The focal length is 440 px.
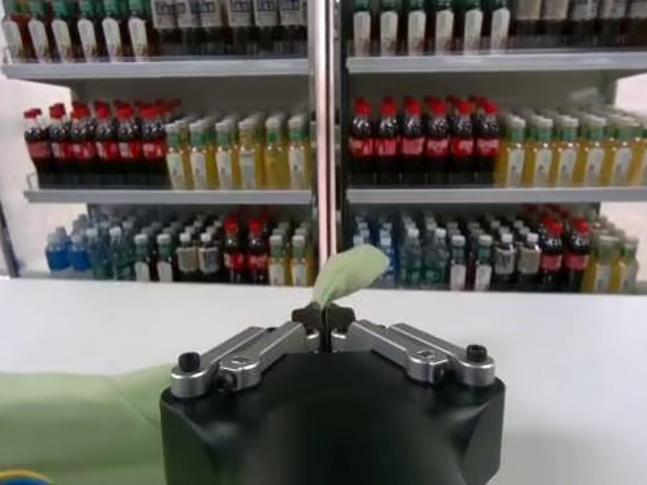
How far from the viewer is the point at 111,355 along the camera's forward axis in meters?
0.379

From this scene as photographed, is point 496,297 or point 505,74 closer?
point 496,297

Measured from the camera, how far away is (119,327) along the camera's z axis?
0.422m

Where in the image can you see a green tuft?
(348, 272)

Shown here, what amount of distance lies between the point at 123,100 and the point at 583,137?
1501mm

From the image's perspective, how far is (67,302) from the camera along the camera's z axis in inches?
18.58

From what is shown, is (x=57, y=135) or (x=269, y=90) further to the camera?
(x=269, y=90)

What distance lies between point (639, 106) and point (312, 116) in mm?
1033

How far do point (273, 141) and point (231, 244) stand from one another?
337 mm

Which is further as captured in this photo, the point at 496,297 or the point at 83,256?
the point at 83,256

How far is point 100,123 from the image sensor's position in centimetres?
130.5

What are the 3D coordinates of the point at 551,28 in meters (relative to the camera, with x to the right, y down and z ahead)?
(0.609, -0.571, 1.150)

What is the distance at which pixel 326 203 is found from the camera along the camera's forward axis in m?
1.183

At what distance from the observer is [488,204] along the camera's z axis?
1508mm

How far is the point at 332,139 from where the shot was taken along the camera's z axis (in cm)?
112.8

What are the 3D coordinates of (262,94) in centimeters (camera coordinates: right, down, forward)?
(-21.0, -51.4, 152.9)

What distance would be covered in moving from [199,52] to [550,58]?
3.119ft

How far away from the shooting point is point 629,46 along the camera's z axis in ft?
3.818
